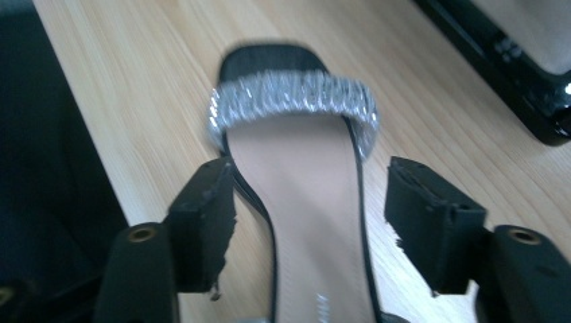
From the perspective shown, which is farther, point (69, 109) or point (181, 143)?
point (69, 109)

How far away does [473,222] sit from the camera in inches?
2.67

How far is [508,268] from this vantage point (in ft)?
0.189

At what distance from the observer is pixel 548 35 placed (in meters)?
0.222

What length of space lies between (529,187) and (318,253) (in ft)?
0.477

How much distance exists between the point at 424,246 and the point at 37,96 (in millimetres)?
292

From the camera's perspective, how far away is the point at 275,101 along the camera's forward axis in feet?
0.586

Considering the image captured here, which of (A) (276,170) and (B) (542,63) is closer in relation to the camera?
(A) (276,170)

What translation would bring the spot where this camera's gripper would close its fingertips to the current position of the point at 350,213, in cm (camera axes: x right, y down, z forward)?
(3.3, 2.6, 7.2)

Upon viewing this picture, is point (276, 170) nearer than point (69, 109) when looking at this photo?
Yes

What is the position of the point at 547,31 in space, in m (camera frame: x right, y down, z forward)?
(0.201, -0.100, 0.224)

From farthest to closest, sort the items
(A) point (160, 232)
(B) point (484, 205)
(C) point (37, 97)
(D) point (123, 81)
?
(C) point (37, 97) → (D) point (123, 81) → (B) point (484, 205) → (A) point (160, 232)

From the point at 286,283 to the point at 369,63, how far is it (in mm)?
163

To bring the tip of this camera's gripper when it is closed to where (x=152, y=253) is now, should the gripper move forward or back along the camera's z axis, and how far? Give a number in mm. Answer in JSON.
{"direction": "back", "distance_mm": 53}

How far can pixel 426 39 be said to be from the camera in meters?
0.223

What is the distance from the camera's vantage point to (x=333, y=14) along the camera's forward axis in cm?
23.0

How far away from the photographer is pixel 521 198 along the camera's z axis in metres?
0.188

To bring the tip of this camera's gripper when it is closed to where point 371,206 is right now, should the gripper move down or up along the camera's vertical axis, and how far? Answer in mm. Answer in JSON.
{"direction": "down", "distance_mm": 22}

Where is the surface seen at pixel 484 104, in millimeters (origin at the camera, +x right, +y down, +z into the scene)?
(142, -40, 207)

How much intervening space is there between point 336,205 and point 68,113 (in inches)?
8.85

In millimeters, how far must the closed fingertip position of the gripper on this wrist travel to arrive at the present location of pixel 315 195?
78

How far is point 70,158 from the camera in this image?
23.5 centimetres

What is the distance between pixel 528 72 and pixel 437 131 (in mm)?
76

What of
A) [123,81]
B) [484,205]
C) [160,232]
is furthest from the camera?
[123,81]

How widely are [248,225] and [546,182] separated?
7.72 inches

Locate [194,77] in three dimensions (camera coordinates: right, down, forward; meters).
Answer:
(-0.066, -0.061, 0.213)

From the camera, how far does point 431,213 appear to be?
0.243ft
